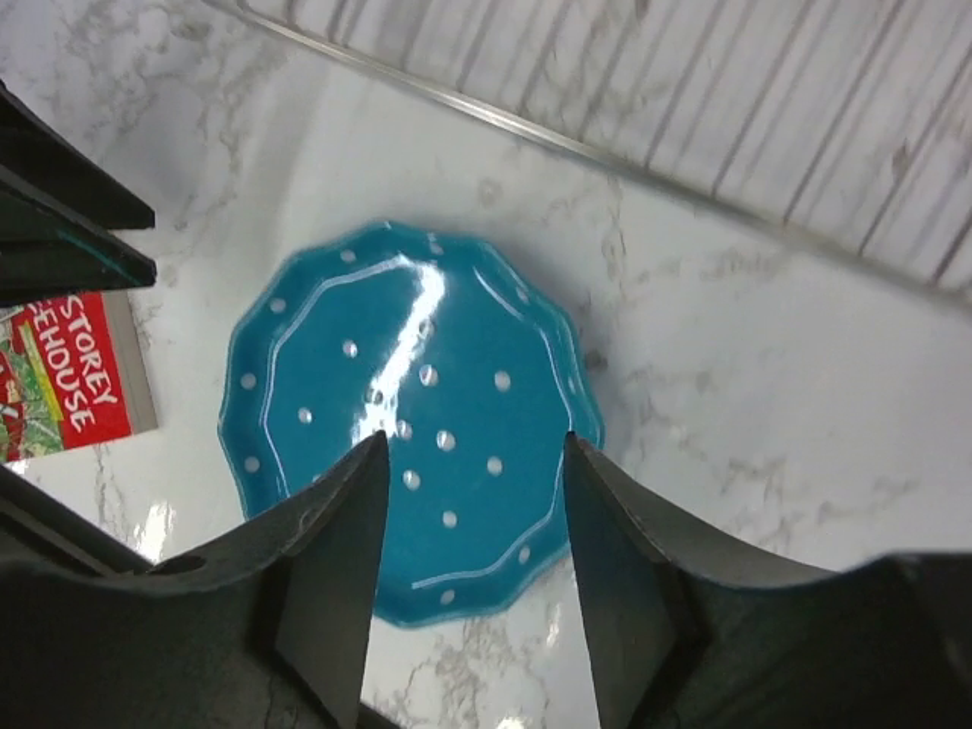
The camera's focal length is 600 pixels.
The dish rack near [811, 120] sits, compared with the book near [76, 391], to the right in the photo.
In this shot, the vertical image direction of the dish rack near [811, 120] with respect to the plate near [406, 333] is up.
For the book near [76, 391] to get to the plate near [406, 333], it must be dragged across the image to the right.
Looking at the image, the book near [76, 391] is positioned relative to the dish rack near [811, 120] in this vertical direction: down.
